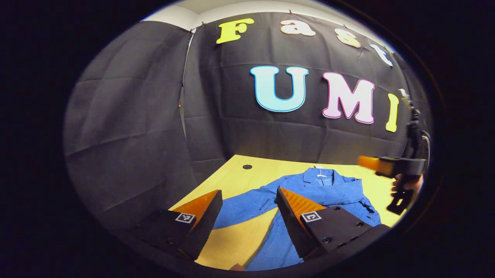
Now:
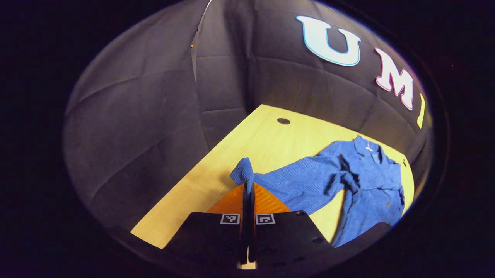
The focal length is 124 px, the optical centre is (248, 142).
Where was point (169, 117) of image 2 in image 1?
[169, 164]
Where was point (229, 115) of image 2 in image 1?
[213, 163]
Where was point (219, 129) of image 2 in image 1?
[207, 174]
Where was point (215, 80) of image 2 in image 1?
[200, 138]
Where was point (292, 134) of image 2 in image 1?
[250, 176]
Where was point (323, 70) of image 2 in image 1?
[274, 120]
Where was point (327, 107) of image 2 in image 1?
[283, 150]
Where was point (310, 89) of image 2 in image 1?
[266, 139]
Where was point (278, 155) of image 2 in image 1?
[236, 189]
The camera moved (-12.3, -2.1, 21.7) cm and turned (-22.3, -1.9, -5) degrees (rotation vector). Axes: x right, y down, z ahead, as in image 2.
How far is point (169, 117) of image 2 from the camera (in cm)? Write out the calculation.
Same point in image 1: (169, 164)
Lens distortion: too large to triangulate
Estimated depth: about 46.1 cm
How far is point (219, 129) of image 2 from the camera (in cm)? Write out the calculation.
Same point in image 1: (207, 174)
Lens distortion: too large to triangulate
Estimated depth: about 70.6 cm
